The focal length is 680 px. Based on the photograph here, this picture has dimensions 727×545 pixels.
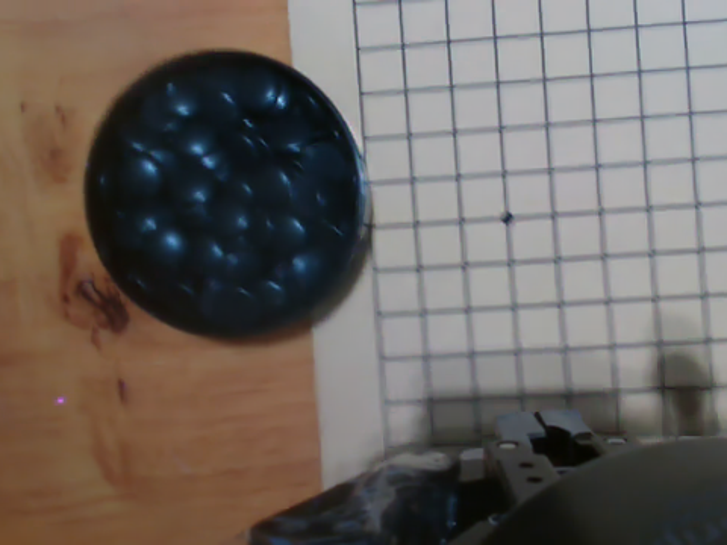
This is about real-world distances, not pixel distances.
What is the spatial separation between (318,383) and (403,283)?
0.225 ft

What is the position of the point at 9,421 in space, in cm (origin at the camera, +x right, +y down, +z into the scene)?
(-18.9, 8.0, 38.5)

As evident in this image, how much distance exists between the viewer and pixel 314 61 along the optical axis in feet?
1.182

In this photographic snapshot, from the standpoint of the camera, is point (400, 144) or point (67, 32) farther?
point (67, 32)

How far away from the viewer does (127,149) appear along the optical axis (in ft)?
1.100

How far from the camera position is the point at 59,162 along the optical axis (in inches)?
14.96

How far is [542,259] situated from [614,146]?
0.222 ft

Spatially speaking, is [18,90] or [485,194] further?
[18,90]

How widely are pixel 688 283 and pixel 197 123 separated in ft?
0.831

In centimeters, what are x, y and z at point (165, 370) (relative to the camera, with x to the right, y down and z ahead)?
(-10.4, 5.2, 37.3)

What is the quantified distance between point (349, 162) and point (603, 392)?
172 mm

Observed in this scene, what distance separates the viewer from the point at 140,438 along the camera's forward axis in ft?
1.231

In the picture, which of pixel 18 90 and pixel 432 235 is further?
pixel 18 90

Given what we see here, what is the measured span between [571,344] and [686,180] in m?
0.101

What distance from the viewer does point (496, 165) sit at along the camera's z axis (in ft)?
1.141

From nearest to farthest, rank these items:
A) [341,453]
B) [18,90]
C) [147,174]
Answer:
1. [147,174]
2. [341,453]
3. [18,90]

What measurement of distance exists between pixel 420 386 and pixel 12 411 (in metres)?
0.219

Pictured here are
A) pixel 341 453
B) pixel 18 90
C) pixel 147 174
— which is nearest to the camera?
pixel 147 174

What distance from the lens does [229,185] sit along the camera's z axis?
332 millimetres

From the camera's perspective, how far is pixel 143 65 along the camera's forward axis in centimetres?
37.3

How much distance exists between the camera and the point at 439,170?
352 mm

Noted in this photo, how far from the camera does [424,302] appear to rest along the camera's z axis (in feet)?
1.159

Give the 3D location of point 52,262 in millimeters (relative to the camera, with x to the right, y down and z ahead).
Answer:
(-165, -5, 381)
